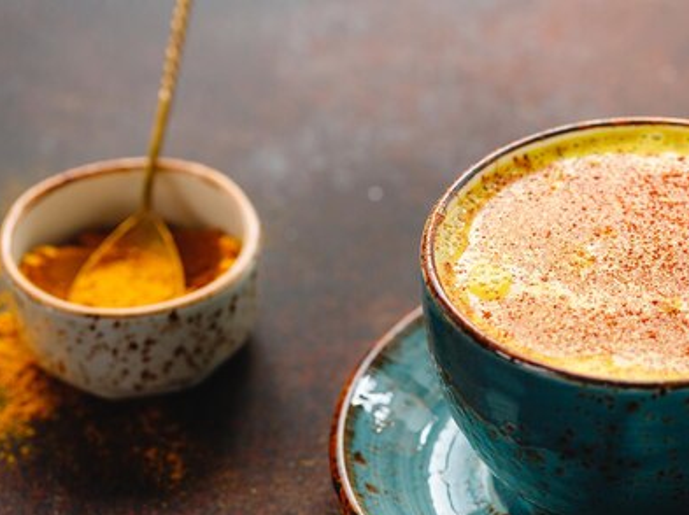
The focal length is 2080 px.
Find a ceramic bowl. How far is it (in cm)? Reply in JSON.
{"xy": [146, 328], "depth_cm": 55.3}
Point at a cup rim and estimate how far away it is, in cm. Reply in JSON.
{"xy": [614, 382], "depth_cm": 44.8}
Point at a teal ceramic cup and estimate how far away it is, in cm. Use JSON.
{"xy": [679, 430], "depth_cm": 45.5}
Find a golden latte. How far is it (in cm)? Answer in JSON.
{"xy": [649, 254], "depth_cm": 49.1}
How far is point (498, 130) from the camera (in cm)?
68.4
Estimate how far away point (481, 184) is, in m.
0.52
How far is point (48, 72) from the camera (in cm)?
71.8
